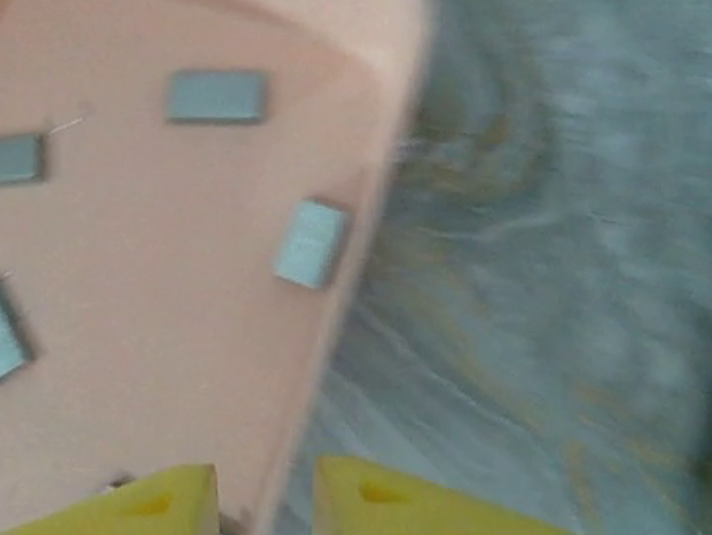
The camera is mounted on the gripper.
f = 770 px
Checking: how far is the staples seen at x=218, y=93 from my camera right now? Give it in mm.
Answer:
Approx. 191 mm.
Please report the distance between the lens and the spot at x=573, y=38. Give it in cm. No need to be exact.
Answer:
Approx. 19 cm.
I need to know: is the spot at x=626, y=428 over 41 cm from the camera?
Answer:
No.
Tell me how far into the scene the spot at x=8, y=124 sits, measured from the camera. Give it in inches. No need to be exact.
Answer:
Approx. 8 in.
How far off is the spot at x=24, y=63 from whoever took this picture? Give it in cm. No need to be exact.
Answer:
Approx. 20 cm.
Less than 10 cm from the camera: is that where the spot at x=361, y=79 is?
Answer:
No.
